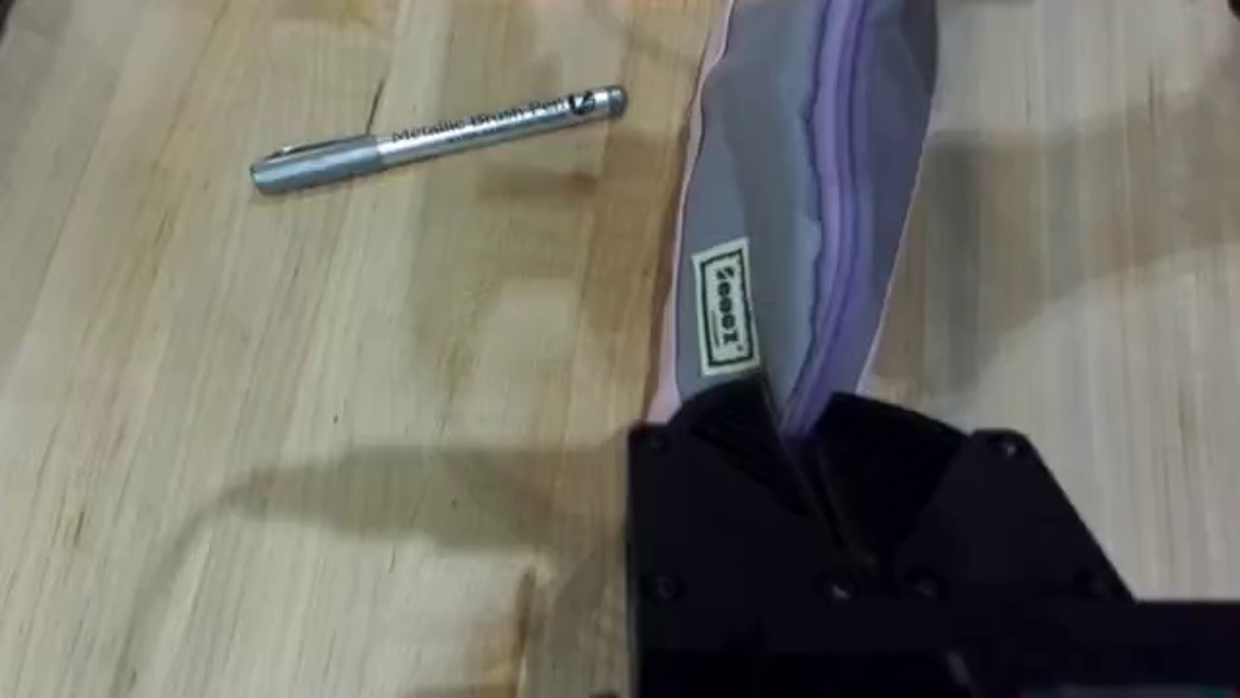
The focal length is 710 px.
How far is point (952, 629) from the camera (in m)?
0.100
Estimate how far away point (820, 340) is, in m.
0.176
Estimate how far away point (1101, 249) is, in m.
0.303
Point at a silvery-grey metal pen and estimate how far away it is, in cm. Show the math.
Position in the image: (440, 136)
Edges: (250, 177), (627, 105)
Apparent size = √((627 - 250)² + (177 - 105)²) = 384 px
True size ≈ 14.4 cm
Distance = focal length × true size / apparent size = 710 × 14.4 / 384 = 26.6 cm
